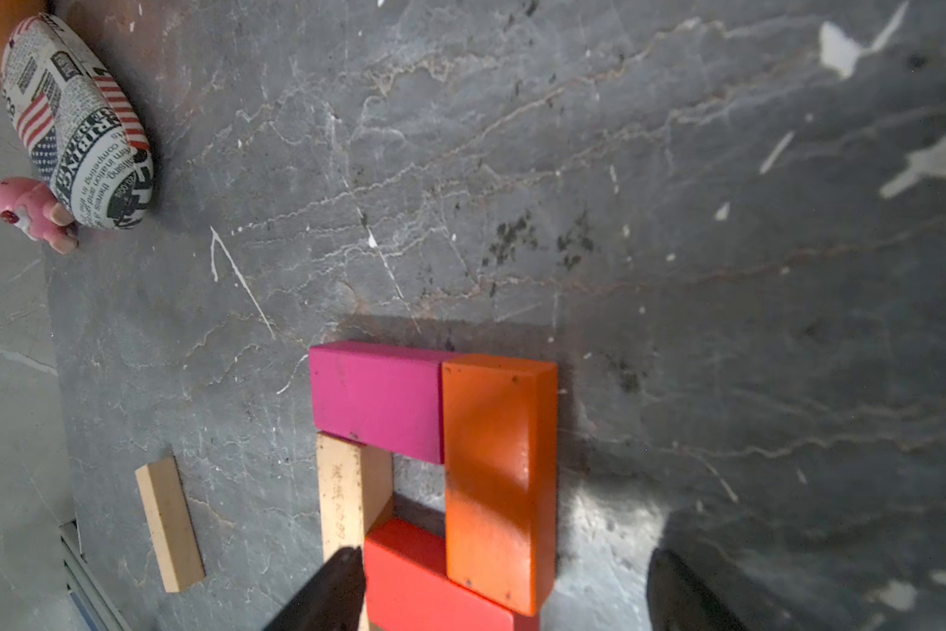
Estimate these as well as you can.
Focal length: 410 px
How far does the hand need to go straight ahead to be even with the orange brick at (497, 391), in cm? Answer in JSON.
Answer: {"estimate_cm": 2.3}
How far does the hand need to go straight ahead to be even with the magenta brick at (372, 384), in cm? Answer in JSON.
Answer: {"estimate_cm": 4.4}
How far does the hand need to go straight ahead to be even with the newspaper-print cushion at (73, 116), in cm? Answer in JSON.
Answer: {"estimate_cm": 17.1}
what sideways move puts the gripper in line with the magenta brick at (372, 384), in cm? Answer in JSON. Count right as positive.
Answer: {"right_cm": -4.4}
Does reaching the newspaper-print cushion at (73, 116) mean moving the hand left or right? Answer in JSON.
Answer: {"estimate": "left"}
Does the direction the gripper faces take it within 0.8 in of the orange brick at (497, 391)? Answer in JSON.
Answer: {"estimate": false}
